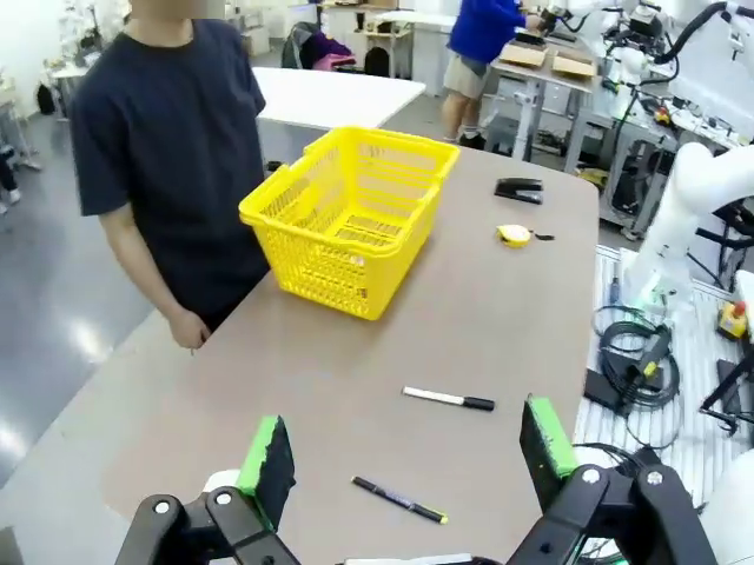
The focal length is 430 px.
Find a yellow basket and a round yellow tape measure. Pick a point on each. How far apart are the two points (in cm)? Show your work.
Yellow basket: at (351, 212), depth ≈ 91.3 cm
Round yellow tape measure: at (514, 234), depth ≈ 85.9 cm
Offset across the image ≈ 34.6 cm
Depth offset = 91.3 − 85.9 = 5.4 cm
Straight-line distance = √(offset across the image² + depth offset²) = √(34.6² + 5.4²) = 35.0 cm
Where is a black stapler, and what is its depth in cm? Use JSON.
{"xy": [518, 187], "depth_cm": 96.6}
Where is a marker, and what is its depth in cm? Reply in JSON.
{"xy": [449, 399], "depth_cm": 60.6}
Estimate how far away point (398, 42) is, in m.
3.54
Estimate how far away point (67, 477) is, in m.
1.24
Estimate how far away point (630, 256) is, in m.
1.05
